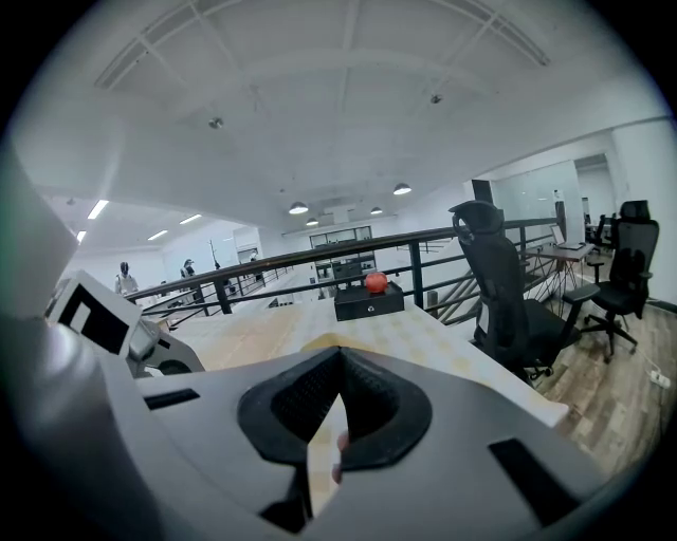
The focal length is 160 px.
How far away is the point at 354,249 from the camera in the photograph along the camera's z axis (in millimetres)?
998

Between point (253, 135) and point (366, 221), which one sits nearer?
point (253, 135)

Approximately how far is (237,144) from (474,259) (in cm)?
403.8

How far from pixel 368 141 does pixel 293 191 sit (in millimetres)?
2775

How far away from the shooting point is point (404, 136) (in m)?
3.071

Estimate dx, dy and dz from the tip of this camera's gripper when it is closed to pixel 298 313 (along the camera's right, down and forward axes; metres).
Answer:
(-0.184, 0.148, 0.591)

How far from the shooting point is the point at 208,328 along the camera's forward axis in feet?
2.086

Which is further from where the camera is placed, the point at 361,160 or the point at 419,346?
the point at 361,160

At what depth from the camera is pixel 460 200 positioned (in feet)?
12.200

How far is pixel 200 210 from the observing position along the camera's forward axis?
2574 millimetres

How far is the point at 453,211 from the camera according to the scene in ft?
2.132

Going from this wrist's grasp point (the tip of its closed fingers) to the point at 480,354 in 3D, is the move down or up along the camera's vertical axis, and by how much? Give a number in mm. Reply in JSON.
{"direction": "down", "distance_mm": 131}

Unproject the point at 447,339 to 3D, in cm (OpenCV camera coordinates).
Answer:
(26.7, 17.7, 33.7)

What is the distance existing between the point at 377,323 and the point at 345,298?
0.489ft

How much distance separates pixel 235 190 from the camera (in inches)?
129.76

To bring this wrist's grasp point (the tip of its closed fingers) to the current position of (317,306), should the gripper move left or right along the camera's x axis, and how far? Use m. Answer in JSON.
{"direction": "left", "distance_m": 0.101}

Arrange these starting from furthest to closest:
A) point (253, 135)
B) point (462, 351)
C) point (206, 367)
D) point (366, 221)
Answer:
point (366, 221) > point (253, 135) > point (206, 367) > point (462, 351)

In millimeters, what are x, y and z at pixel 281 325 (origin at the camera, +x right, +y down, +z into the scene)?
(-233, 225, 590)

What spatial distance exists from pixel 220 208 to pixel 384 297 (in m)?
4.199

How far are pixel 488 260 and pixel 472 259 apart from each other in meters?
0.191

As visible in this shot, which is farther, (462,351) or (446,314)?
(446,314)

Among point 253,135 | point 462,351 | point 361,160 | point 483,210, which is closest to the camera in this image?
point 462,351

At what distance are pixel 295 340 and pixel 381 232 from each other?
275.03 inches

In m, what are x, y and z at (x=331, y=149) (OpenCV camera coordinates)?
(-0.226, -2.887, 3.337)

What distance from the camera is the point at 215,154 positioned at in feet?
7.421

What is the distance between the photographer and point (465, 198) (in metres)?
3.554

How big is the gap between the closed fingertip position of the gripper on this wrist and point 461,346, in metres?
0.369
